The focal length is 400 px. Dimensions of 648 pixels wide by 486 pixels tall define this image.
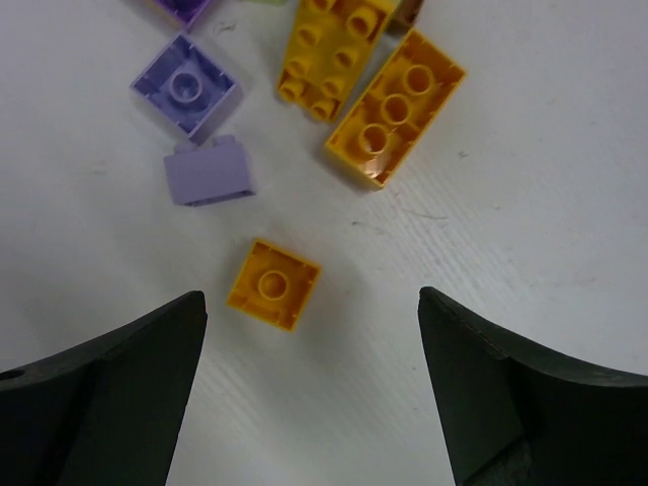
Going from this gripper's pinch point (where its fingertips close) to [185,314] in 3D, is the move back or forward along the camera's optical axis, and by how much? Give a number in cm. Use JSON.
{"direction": "back", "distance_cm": 2.3}

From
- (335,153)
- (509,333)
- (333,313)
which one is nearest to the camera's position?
(509,333)

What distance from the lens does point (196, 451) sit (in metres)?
0.20

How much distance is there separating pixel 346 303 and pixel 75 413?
13.8 cm

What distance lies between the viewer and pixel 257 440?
19.7 centimetres

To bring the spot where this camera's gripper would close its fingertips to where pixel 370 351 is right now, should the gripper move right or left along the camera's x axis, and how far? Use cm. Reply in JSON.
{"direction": "right", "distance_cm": 2.7}

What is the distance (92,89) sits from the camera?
0.18 metres

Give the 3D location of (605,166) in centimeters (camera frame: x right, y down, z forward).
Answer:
(14.6, -4.1, 20.6)

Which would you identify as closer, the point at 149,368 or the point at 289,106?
the point at 149,368

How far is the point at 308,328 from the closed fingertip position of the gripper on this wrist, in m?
0.05

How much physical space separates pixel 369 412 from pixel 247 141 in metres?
0.15

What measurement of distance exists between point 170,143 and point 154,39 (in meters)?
0.05

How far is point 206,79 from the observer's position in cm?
17.0

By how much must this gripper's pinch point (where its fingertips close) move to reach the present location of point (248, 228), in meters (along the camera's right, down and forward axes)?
(-0.032, -0.028, 0.042)

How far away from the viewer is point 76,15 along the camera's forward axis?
0.582ft

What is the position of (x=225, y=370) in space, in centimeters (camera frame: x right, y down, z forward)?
(-4.9, 6.0, 19.4)

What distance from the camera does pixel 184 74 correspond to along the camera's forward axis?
164mm

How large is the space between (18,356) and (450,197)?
0.22 m

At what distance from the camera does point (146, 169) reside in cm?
18.4

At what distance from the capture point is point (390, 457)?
205 mm

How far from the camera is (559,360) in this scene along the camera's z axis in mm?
79

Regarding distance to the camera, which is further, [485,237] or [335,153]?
[485,237]

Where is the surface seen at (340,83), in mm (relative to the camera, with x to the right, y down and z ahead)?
(6, -66, 162)

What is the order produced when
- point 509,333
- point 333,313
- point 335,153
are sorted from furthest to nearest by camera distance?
point 333,313 → point 335,153 → point 509,333

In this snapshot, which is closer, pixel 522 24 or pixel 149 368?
pixel 149 368

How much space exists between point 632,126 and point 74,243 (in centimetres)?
28.3

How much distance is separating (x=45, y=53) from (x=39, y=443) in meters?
0.18
